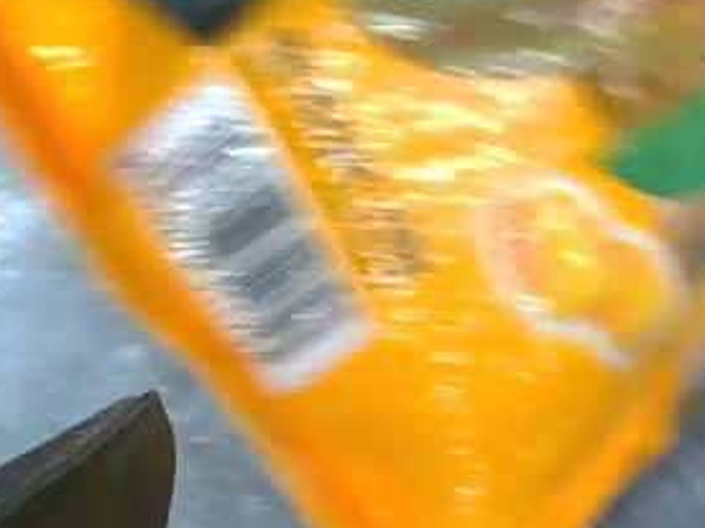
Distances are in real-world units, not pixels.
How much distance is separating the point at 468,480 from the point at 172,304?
0.052 m

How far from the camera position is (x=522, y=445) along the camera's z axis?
0.164 metres

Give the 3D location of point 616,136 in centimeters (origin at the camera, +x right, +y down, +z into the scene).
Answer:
(4.0, -1.9, 16.2)

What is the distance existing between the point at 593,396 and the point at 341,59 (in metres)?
0.063

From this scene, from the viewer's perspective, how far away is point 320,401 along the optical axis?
0.552ft

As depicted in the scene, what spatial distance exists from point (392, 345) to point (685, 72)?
61mm

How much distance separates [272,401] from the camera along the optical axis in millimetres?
170

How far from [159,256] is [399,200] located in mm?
37

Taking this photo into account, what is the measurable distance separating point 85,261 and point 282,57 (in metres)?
0.087

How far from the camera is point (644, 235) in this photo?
16.3 centimetres

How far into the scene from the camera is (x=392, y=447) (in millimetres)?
166

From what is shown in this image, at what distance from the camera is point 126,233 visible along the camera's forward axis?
0.172 meters

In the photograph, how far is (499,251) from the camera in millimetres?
163

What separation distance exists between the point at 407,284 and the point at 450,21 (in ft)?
0.129

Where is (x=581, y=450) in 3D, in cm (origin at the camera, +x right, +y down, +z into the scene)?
(3.5, 2.9, 16.6)

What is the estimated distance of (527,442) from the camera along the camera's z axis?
163 millimetres

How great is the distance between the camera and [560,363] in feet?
0.533

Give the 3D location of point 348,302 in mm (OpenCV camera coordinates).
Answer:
(0, 6, 166)
